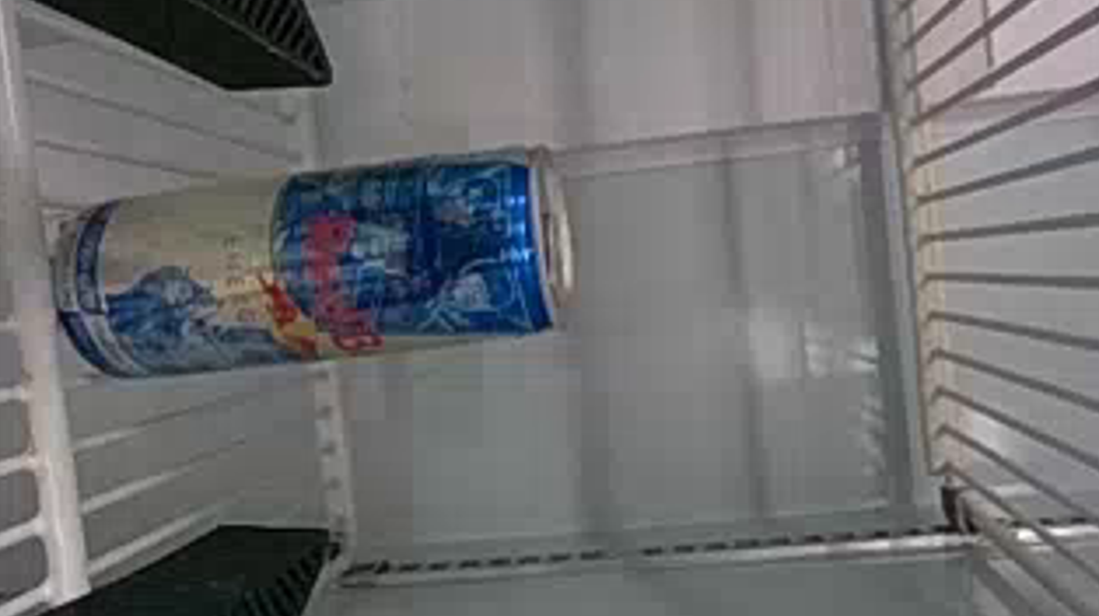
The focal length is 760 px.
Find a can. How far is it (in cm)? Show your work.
Position in the image: (400, 257)
Edge pixels: (302, 177), (325, 357)
Size in pixels = sqrt((325 - 302)**2 + (357 - 177)**2) = 181 px
Physical size ~ 4.8 cm
Distance = focal length * physical size / size in pixels = 760 * 4.8 / 181 = 20.2 cm
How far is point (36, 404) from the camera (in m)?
0.190
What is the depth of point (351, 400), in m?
0.373
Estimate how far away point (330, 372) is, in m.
0.361
